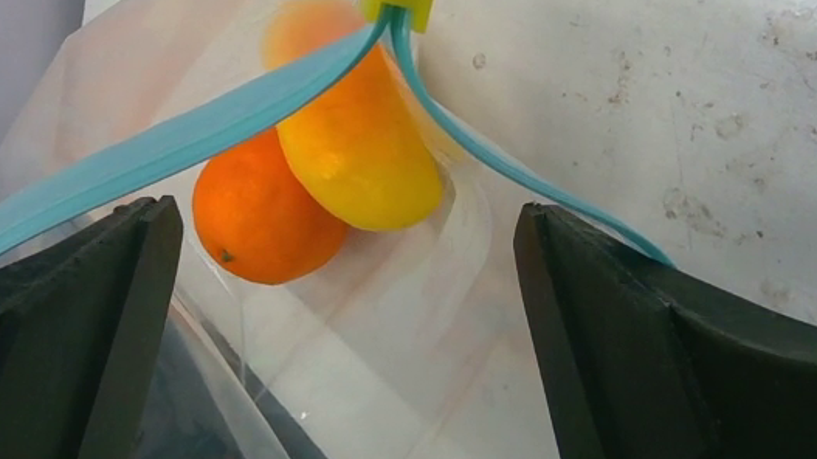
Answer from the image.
1. am I lined up on the small orange fruit at (270, 233) to within 5 cm
No
2. What's the distance to the small orange fruit at (270, 233) from the camera position?
Approximately 28.0 cm
